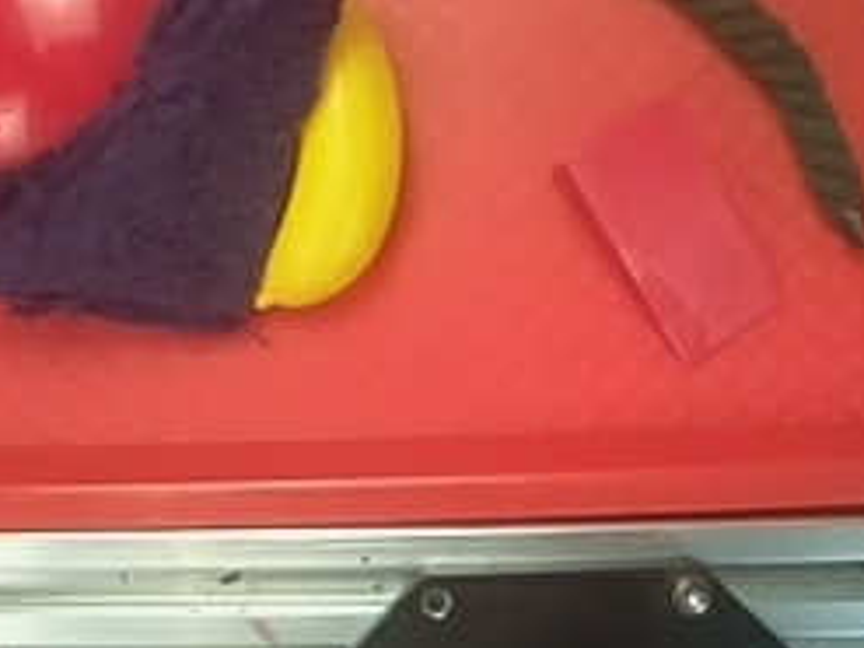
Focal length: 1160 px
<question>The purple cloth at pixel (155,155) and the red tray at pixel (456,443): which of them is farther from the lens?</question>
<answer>red tray</answer>
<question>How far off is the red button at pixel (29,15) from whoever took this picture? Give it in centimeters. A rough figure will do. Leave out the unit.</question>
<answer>25</answer>
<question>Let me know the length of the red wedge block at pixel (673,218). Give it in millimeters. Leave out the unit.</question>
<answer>61</answer>
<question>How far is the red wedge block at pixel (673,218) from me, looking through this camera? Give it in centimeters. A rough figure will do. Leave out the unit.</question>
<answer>28</answer>
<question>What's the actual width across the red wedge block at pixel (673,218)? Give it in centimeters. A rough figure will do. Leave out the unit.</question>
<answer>3</answer>
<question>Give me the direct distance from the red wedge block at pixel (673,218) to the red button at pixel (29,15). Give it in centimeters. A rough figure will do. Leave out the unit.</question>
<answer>16</answer>
